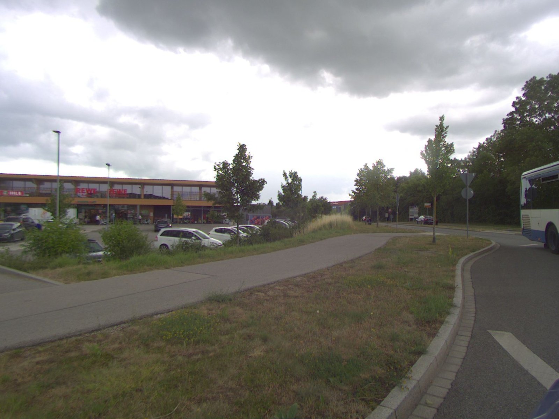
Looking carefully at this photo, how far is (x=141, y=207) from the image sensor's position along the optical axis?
2504 inches

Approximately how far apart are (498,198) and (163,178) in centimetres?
5521

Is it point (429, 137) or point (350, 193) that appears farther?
point (350, 193)

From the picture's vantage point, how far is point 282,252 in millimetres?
11267

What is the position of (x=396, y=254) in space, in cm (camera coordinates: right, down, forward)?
(357, 131, 1049)

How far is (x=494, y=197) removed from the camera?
4277 centimetres

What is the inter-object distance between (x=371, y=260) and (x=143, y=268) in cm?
569

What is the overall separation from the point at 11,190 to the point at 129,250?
6544cm

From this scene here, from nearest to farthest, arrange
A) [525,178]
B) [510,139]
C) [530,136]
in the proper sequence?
[525,178] < [530,136] < [510,139]

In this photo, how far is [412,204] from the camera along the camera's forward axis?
242 feet

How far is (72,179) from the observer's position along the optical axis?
63174 millimetres

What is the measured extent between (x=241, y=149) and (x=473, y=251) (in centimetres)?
1250

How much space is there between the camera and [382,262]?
334 inches

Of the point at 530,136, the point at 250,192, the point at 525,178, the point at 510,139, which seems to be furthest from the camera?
the point at 510,139

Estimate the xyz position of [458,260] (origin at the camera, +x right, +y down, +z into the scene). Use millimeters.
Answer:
(4695, 1292, 8962)

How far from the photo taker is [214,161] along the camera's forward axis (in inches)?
774

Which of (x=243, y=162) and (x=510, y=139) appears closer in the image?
(x=243, y=162)

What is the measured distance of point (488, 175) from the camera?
43620mm

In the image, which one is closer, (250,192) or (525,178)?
(525,178)

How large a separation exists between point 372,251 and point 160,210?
63018mm

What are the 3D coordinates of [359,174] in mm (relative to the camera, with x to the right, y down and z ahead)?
(8926, -3822, 38430)

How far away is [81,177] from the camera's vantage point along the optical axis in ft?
205

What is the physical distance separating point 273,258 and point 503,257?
6.78 meters
